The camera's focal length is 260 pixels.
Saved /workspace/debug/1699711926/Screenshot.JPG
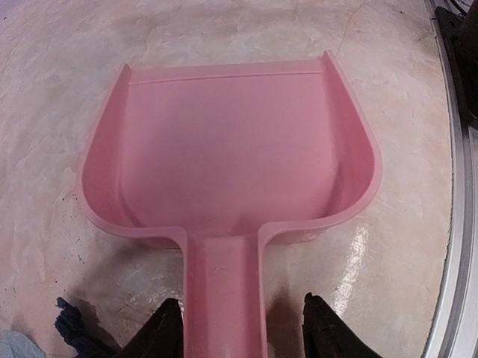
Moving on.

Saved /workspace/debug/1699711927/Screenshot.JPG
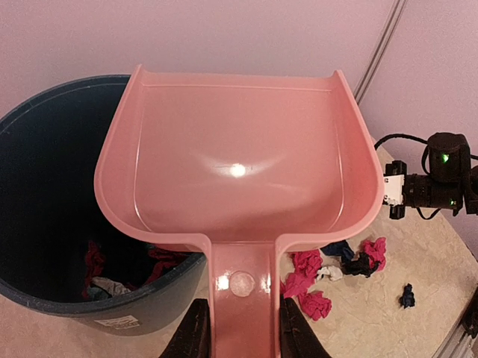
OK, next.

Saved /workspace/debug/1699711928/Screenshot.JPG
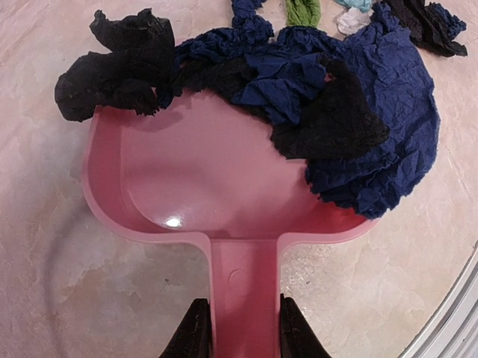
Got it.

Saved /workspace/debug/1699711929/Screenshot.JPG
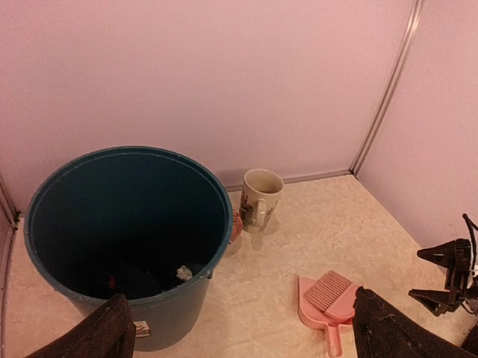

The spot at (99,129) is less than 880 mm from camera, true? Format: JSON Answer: {"answer": true}
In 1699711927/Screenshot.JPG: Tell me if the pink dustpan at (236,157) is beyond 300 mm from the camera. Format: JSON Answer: {"answer": false}
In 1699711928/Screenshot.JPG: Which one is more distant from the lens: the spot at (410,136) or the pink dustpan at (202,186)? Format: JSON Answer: {"answer": "pink dustpan at (202,186)"}
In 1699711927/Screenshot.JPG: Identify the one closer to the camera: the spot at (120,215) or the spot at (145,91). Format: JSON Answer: {"answer": "spot at (120,215)"}
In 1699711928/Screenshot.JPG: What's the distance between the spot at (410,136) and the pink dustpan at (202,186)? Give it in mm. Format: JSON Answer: {"answer_mm": 98}
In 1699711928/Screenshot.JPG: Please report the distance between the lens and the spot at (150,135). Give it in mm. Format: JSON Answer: {"answer_mm": 131}
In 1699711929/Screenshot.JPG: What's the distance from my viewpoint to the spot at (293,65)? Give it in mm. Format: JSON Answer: {"answer_mm": 614}
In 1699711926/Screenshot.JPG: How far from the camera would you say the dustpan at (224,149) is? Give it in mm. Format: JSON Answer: {"answer_mm": 141}
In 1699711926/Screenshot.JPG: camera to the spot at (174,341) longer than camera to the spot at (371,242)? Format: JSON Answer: {"answer": false}
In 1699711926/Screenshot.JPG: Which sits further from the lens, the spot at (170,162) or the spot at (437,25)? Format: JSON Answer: {"answer": "spot at (437,25)"}
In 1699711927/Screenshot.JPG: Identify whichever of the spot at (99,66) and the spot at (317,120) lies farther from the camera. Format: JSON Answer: {"answer": "spot at (99,66)"}
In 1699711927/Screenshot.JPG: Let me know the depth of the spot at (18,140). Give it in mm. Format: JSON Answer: {"answer_mm": 203}
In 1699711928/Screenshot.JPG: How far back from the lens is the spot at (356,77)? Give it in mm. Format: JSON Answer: {"answer_mm": 99}
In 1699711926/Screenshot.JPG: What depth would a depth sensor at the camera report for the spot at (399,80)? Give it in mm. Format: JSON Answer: {"answer_mm": 161}
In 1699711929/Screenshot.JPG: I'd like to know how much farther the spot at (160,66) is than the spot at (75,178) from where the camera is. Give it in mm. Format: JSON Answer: {"answer_mm": 172}
